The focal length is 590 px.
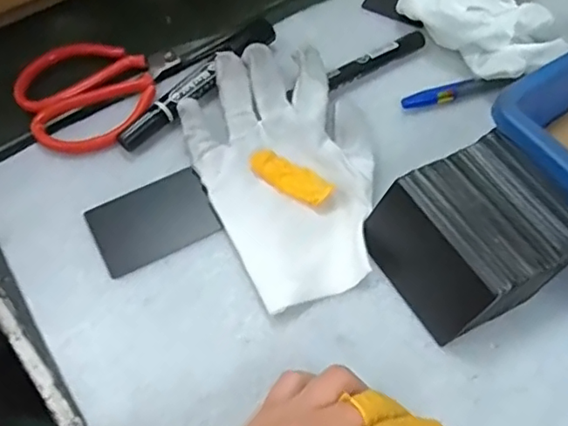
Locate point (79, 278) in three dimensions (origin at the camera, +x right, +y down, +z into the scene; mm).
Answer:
(-121, 39, 348)

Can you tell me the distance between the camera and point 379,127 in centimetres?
40.6

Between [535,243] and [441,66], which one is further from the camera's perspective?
[441,66]

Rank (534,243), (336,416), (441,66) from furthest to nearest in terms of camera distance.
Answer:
(441,66), (534,243), (336,416)

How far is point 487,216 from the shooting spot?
0.320 meters

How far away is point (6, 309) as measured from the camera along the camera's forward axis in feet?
1.134

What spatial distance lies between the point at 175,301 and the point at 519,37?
29.8 cm

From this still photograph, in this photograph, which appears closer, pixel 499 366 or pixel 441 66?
pixel 499 366

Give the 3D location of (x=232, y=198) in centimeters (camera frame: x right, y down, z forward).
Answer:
(-3.3, -0.9, 37.1)

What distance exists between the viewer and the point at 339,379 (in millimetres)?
284

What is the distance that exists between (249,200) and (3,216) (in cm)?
15.5

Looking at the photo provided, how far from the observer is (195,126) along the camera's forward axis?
386 millimetres

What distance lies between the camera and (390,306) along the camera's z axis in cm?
34.5

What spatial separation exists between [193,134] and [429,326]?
0.626 ft

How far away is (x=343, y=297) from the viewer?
347 millimetres

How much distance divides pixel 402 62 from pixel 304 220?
0.506 ft

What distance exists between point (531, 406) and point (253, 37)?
1.005ft

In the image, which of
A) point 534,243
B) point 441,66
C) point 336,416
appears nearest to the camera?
point 336,416

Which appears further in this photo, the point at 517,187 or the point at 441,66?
the point at 441,66

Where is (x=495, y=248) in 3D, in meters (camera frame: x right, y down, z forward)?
(0.112, 0.019, 0.311)

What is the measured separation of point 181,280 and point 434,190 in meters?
0.157

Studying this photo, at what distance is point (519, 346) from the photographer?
0.333 metres

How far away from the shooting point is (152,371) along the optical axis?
326mm
